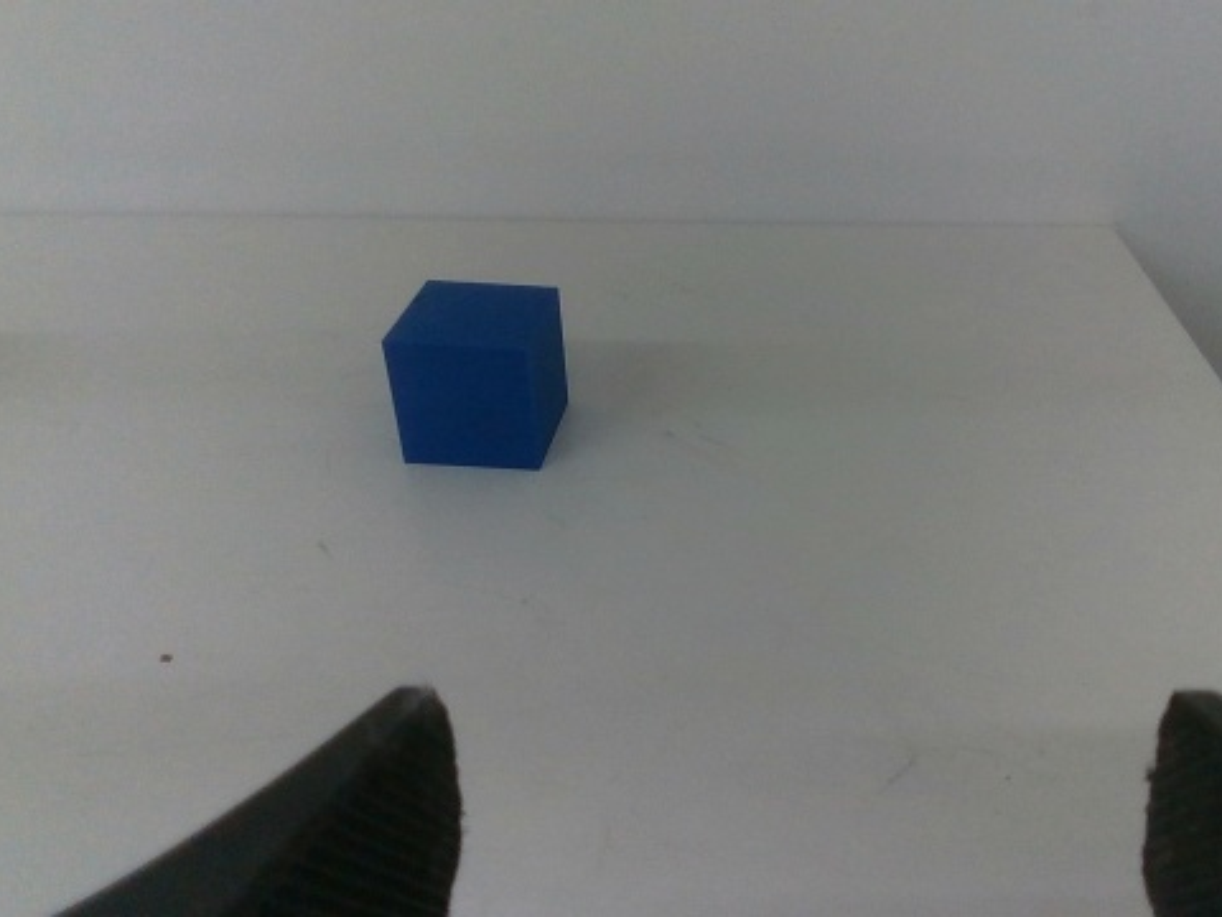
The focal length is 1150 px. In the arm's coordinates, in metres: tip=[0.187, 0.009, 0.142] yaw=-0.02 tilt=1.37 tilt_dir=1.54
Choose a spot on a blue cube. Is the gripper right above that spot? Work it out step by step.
Blue cube: pixel (474, 373)
Going straight down, the gripper lands: below the image
Gap right in the image: about -0.100 m
Gap up in the image: about 0.277 m
Image right, in the arm's axes = (cos(yaw), sin(yaw)) = (cos(-0.02), sin(-0.02)) = (1.000, -0.020)
Image up, in the arm's axes = (-sin(yaw), cos(yaw)) = (0.020, 1.000)
Move = gap right * image right + gap up * image up = -0.100 * (1.000, -0.020) + 0.277 * (0.020, 1.000) = (-0.094, 0.279) m
New position = tip + move = (0.187, 0.009) + (-0.094, 0.279) = (0.093, 0.288) m
Length of the move = sqrt((-0.094)^2 + 0.279^2) = 0.294 m
Lined up (within 0.02 m)? 0.294 >= 0.02, so no
